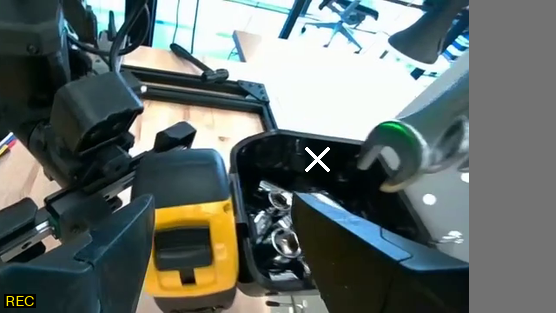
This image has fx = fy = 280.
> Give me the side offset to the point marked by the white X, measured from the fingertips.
75 mm to the right.
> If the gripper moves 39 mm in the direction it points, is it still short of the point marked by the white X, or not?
Yes.
